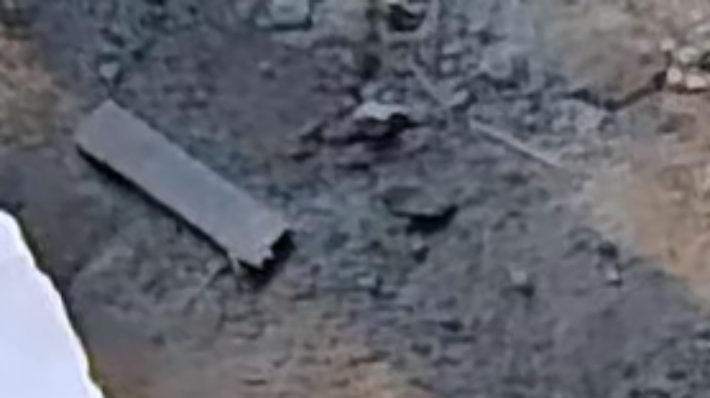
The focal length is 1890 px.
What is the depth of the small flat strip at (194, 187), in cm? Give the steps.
Edges: (82, 119), (280, 254)
Real size ~ 5.7 cm
Size in pixels = sqrt((280 - 82)**2 + (254 - 119)**2) = 240 px
Distance from the camera = focal length * real size / size in pixels = 1890 * 5.7 / 240 = 44.9 cm
